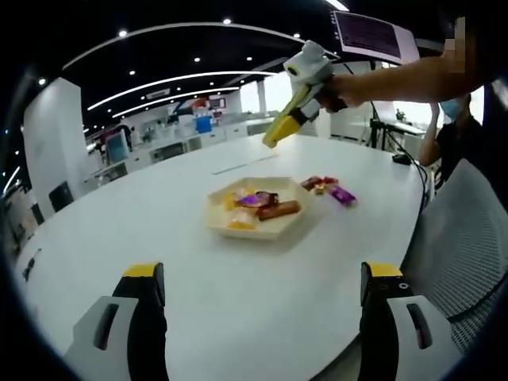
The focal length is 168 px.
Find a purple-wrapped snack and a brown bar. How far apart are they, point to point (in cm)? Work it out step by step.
Purple-wrapped snack: pixel (254, 198), depth ≈ 33.1 cm
Brown bar: pixel (278, 209), depth ≈ 31.3 cm
Gap in the image plane ≈ 5.1 cm
Depth gap = 33.1 - 31.3 = 1.8 cm
Straight-line distance = sqrt(gap in the image plane^2 + depth gap^2) = sqrt(5.1^2 + 1.8^2) = 5.4 cm
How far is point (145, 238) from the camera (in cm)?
28.9
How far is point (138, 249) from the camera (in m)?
0.258
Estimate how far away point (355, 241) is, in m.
0.234
